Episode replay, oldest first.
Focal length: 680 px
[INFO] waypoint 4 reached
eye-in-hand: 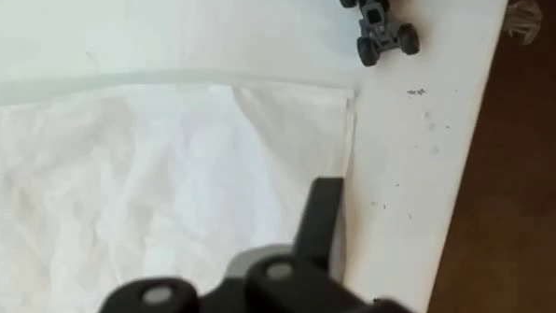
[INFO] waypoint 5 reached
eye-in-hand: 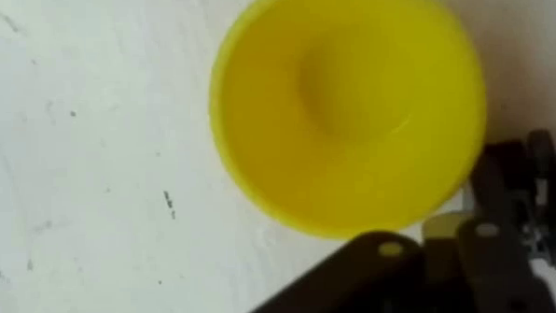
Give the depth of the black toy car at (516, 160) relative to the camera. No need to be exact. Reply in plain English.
The distance between the lens and the black toy car at (516, 160) is 6 inches.
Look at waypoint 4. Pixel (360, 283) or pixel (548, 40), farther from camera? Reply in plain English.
Between pixel (360, 283) and pixel (548, 40), the greater distance from the camera belongs to pixel (548, 40).
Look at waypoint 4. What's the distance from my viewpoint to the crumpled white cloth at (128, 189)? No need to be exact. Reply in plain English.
The distance between the lens and the crumpled white cloth at (128, 189) is 13 inches.
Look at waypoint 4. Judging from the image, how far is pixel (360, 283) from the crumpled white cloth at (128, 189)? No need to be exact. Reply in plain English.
From pixel (360, 283) to the crumpled white cloth at (128, 189) it is 5 inches.
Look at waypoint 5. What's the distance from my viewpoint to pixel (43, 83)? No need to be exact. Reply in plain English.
Pixel (43, 83) sits 8 inches from the camera.
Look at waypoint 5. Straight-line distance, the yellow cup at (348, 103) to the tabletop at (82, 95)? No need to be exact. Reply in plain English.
The yellow cup at (348, 103) and the tabletop at (82, 95) are 3 inches apart.
